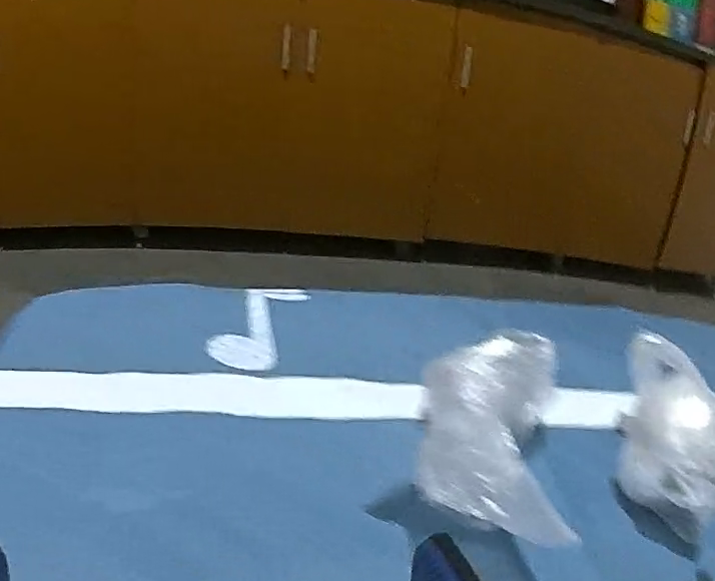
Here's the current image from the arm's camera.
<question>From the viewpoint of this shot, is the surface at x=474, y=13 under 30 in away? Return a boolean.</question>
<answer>false</answer>
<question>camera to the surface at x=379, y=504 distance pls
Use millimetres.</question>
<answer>227 mm</answer>
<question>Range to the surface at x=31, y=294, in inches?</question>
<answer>50.3 in</answer>
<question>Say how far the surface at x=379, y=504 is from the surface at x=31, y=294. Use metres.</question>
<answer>1.297 m</answer>
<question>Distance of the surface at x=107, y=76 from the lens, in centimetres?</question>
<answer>129.7 cm</answer>
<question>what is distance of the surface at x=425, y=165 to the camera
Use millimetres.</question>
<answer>1555 mm</answer>
